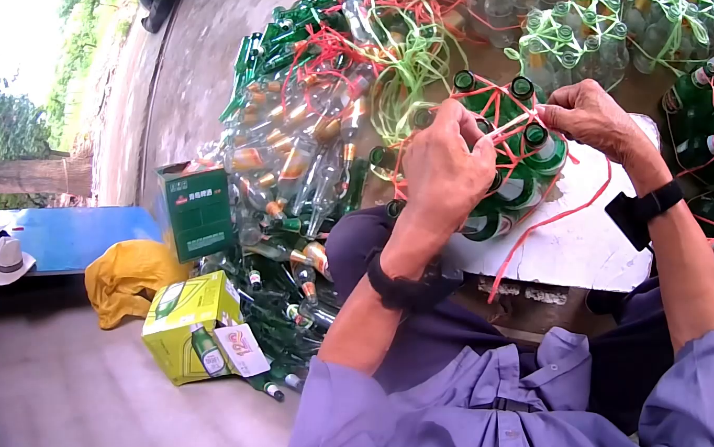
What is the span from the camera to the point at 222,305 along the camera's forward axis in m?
0.89

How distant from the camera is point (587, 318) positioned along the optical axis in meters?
0.60

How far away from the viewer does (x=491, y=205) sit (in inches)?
15.89

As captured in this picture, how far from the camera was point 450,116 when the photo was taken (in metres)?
0.27

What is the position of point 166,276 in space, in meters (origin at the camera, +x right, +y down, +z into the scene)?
(-0.889, 0.234, 1.287)

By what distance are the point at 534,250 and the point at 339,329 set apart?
1.292 feet

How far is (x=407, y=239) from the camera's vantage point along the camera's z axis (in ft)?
0.96

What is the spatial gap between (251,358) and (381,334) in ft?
2.18

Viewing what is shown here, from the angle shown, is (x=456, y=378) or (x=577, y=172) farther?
(x=577, y=172)

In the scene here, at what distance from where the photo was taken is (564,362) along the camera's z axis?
353 millimetres

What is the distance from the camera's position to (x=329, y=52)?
0.86 meters

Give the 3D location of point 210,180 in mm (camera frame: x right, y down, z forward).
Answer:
(-465, -131, 935)

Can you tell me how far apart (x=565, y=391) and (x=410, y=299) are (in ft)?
0.91

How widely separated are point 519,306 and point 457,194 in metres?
0.61

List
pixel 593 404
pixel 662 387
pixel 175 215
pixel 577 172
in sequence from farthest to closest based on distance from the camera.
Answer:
pixel 175 215 > pixel 577 172 > pixel 593 404 > pixel 662 387

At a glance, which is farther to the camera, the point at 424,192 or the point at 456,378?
the point at 456,378

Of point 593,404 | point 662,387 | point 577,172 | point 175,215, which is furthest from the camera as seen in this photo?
point 175,215

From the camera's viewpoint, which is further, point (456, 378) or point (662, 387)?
point (456, 378)

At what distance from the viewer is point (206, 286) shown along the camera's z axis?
95.2 centimetres

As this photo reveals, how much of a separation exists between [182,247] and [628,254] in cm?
113.8

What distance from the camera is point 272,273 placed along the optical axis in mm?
1099

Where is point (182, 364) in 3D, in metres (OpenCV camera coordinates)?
(-0.548, 0.409, 0.805)

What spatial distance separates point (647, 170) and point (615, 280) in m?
0.33
